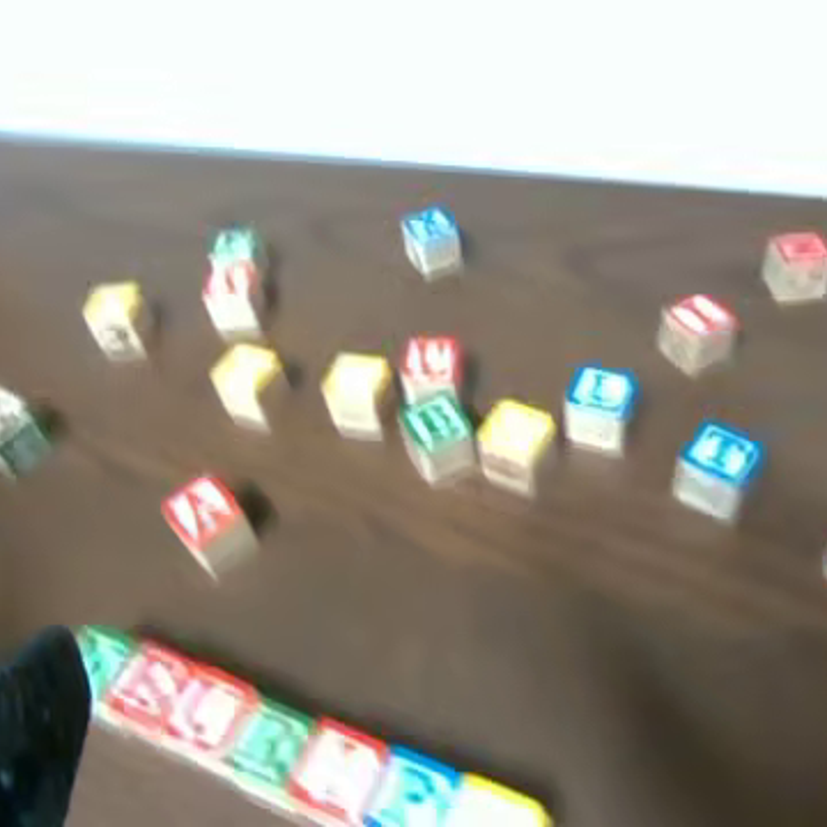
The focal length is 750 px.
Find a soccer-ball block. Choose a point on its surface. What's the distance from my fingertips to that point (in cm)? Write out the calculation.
Where the fingertips would meet: pixel (446, 683), depth ≈ 9.5 cm
Soccer-ball block: pixel (697, 325), depth ≈ 41.0 cm
Ahead = object depth − fingertip depth = 41.0 − 9.5 = 31.5 cm
Right of the fingertips ≈ 13.7 cm
Down from the fingertips ≈ -8.2 cm
Total distance = √(ahead² + right² + down²) = √(31.5² + 13.7² + (-8.2)²) = 35.3 cm
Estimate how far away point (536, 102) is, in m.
0.550
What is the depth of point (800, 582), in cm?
33.6
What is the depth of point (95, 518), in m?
0.406
